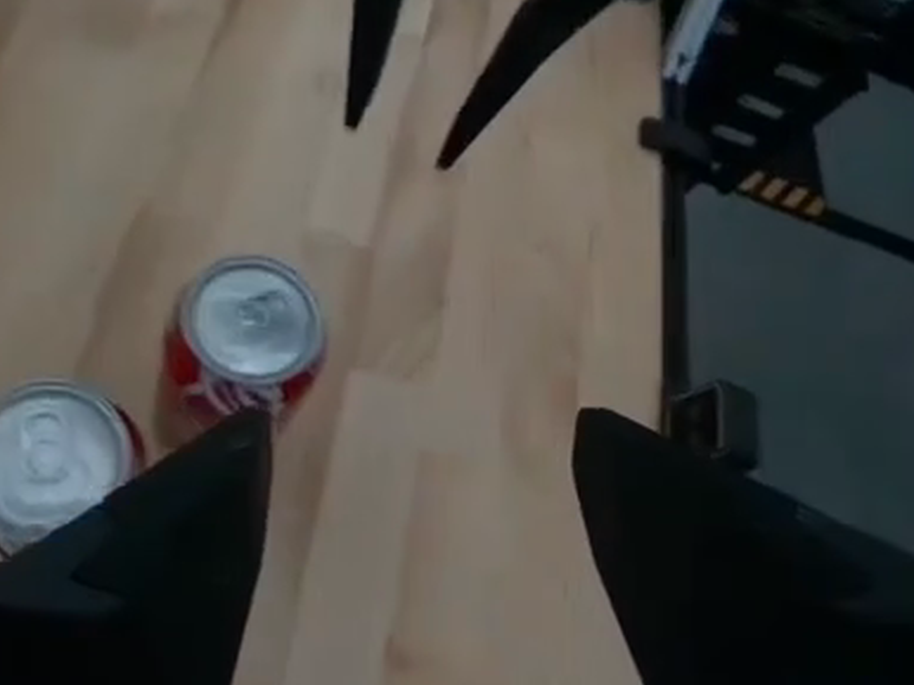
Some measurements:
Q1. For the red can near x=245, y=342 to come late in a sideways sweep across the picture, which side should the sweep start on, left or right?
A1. Right

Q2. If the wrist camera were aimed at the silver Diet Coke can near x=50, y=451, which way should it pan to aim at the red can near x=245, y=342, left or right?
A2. Right

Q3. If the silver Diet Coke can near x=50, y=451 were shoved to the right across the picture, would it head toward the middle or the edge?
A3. The middle

